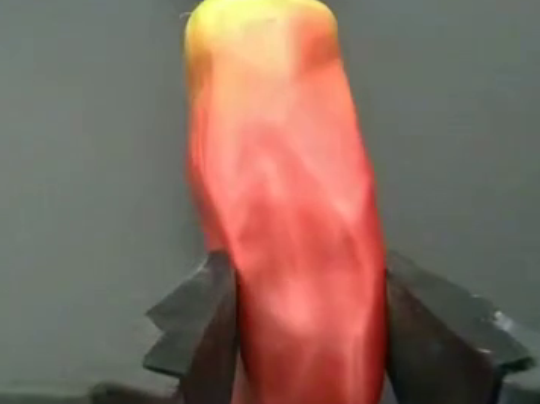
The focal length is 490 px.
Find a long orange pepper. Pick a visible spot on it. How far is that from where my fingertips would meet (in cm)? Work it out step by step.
Where the fingertips would meet: pixel (302, 280), depth ≈ 11.0 cm
Long orange pepper: pixel (277, 157), depth ≈ 9.5 cm
Ahead = object depth − fingertip depth = 9.5 − 11.0 = -1.5 cm
Right of the fingertips ≈ -0.6 cm
Down from the fingertips ≈ -2.6 cm
Total distance = √(ahead² + right² + down²) = √((-1.5)² + (-0.6)² + (-2.6)²) = 3.1 cm
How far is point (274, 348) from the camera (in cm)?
8.9
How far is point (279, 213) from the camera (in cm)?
9.3
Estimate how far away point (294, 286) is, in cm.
9.0
